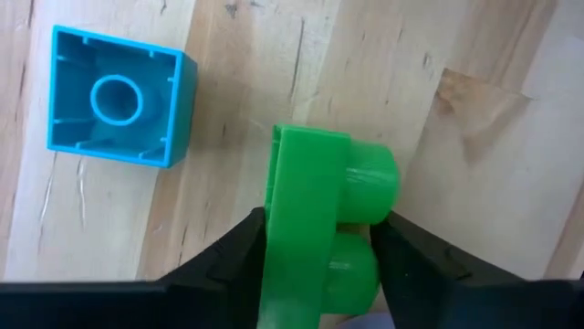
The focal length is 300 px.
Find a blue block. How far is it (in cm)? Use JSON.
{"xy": [124, 80], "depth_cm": 7.6}
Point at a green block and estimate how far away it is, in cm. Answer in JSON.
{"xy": [333, 176], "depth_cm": 8.2}
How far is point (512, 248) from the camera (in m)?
0.12
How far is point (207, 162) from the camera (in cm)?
10.4
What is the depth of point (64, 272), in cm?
10.6
